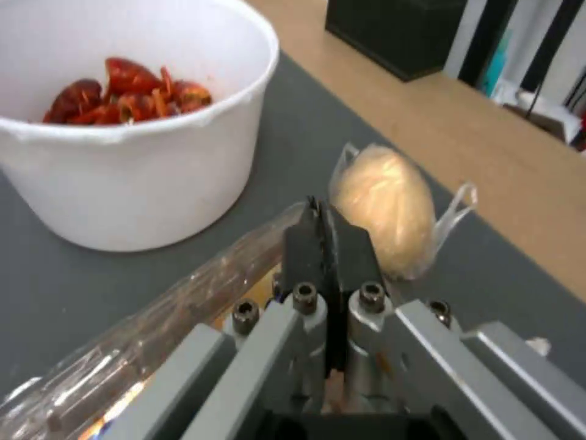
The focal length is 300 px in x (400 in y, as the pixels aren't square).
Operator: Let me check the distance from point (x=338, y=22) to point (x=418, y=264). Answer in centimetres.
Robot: 45.1 cm
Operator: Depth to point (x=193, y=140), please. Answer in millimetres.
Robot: 177 mm
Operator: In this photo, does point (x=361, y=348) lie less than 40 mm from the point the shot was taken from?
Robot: no
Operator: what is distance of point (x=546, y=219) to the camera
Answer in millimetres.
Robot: 312 mm
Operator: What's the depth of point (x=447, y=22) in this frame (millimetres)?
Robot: 478 mm
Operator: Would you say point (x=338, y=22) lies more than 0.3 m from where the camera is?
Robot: yes
